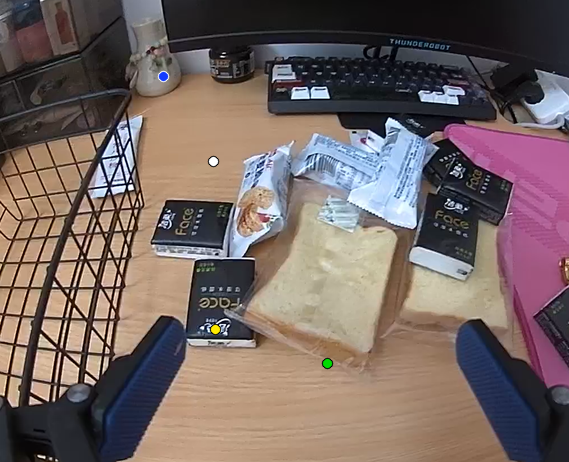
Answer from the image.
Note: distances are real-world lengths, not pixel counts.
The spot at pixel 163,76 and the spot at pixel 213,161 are 8 inches apart.
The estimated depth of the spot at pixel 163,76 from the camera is 17 inches.
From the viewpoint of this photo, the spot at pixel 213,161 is 14 inches away.
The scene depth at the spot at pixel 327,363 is 9 inches.
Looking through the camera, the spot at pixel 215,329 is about 9 inches away.
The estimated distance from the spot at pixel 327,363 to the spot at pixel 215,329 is 3 inches.
